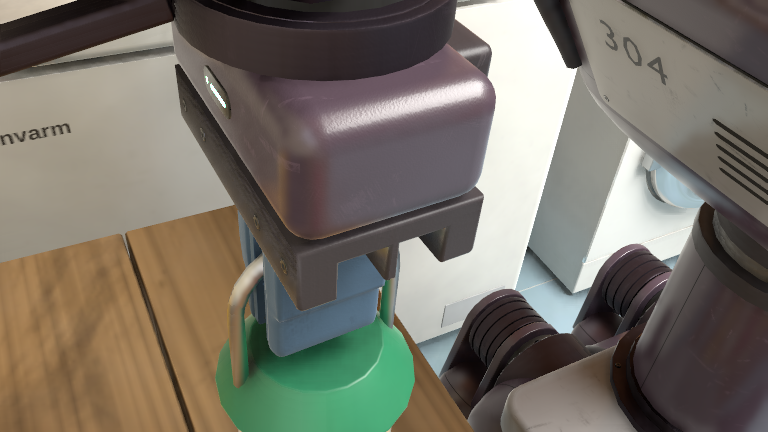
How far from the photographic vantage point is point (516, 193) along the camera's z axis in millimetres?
1314

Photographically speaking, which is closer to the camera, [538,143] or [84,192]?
[84,192]

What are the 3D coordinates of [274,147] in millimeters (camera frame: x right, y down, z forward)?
(-23, -15, 150)

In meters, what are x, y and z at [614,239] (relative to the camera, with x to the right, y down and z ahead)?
(0.518, 0.053, 1.587)

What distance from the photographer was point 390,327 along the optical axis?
278 millimetres

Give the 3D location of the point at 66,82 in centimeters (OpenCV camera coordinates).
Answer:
(-35.7, -15.0, 79.4)

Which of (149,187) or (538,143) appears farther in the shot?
(538,143)

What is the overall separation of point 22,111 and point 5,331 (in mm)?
431

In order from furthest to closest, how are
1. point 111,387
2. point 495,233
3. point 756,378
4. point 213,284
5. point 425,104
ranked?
1. point 495,233
2. point 756,378
3. point 213,284
4. point 111,387
5. point 425,104

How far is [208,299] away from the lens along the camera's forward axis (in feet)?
1.56

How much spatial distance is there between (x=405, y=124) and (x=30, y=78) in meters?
0.75

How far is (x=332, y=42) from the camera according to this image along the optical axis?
147 mm

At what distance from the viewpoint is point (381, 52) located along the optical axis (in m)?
0.15

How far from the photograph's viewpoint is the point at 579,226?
1.57 m

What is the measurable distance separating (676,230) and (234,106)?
5.584 feet

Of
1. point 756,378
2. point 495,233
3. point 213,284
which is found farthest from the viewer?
point 495,233

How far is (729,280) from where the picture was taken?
0.58 m

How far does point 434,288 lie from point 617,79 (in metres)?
0.95

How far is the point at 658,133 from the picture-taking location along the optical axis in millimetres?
467

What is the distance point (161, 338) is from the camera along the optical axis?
44.9 cm

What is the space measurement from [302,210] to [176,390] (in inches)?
12.84

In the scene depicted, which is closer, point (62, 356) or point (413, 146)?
point (413, 146)

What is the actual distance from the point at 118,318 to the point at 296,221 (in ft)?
1.13
